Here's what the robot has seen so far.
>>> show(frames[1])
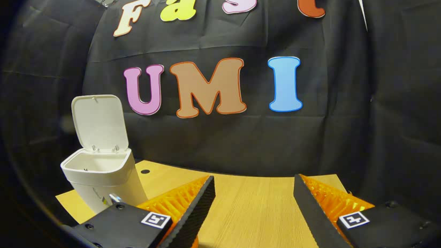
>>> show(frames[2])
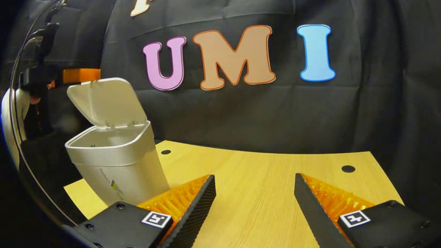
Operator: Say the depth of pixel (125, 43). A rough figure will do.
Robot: 35 inches
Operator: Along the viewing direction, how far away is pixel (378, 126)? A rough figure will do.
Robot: 22 inches
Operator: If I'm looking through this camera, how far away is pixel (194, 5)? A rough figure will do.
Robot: 28 inches
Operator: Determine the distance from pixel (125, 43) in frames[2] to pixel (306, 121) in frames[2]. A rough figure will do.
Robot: 45 inches
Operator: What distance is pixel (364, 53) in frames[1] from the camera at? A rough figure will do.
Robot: 23 inches
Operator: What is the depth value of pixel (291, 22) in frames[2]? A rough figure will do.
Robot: 23 inches
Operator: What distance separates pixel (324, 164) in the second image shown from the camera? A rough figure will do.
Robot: 23 inches
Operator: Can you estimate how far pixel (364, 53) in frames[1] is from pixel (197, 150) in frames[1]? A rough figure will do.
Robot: 41 inches
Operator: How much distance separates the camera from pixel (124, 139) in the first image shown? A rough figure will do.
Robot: 19 inches
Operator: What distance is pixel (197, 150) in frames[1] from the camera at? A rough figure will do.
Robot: 36 inches
